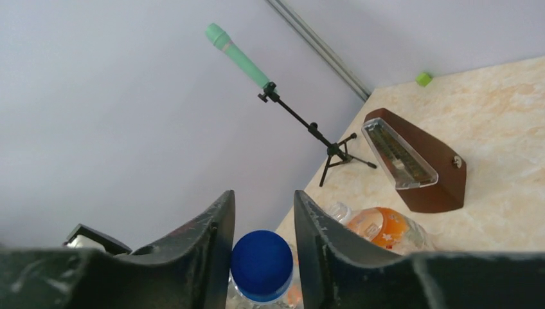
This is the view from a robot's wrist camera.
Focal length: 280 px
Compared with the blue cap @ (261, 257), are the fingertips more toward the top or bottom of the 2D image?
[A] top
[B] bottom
A
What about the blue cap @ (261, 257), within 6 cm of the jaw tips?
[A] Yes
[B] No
A
